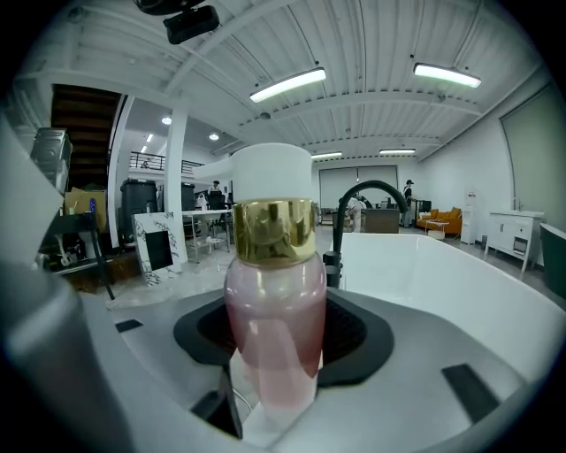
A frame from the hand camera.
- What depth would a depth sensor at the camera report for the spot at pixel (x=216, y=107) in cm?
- 204 centimeters
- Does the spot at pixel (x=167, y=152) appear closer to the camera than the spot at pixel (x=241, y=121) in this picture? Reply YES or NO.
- YES
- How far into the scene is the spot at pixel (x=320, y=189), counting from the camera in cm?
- 531 centimeters
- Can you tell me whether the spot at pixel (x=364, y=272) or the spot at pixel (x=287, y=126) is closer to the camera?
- the spot at pixel (x=364, y=272)
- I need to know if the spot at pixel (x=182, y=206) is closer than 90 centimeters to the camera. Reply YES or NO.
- NO
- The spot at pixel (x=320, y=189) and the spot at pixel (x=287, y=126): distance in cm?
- 290 centimeters
